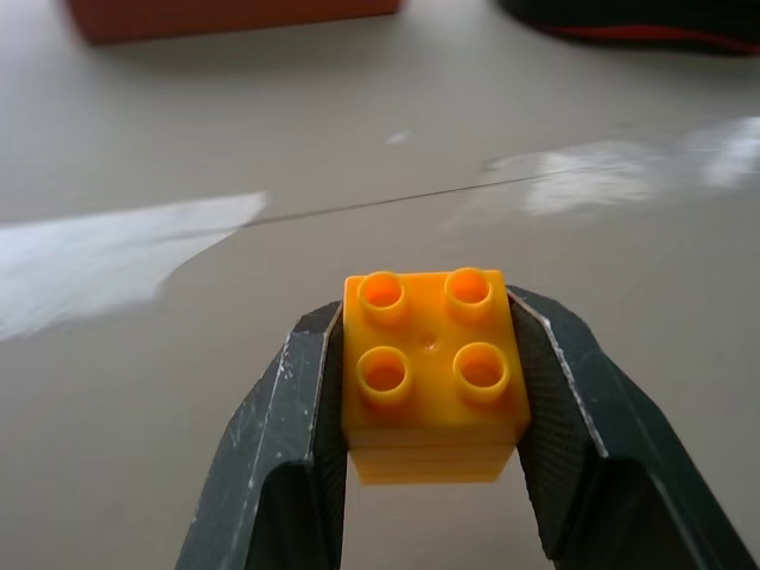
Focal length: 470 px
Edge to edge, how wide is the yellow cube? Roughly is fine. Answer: 3 cm
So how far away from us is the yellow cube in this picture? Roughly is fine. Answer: 8 cm
